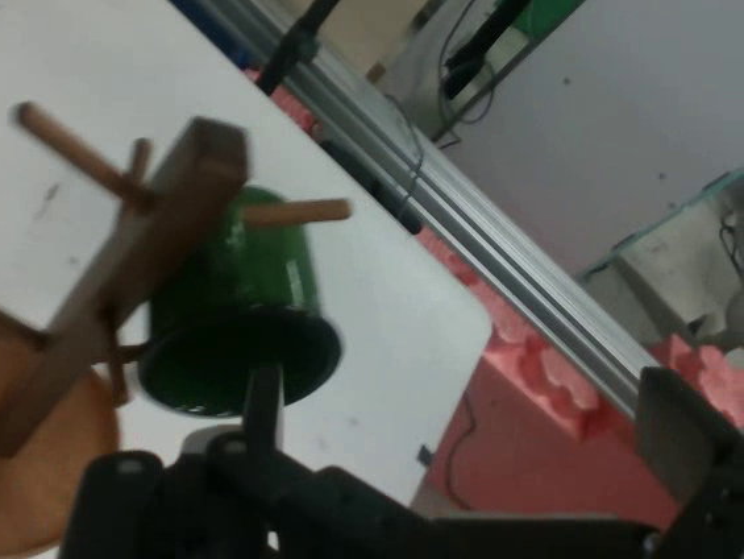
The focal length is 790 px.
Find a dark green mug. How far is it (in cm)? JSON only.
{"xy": [236, 311], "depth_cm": 32.3}
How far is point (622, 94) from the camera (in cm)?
107.0
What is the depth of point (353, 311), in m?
0.733
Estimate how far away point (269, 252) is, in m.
0.344
